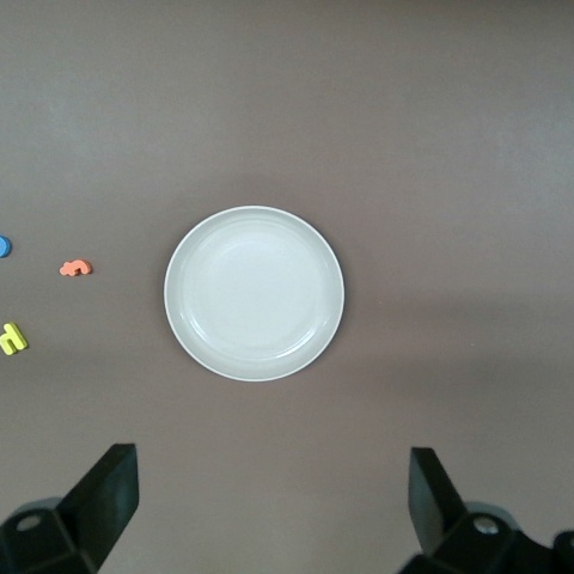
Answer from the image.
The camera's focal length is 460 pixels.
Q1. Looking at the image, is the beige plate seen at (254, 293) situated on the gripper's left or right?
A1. Left

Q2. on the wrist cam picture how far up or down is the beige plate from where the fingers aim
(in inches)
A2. 0.4 inches up

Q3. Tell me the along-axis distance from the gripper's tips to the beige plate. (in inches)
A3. 14.8 inches

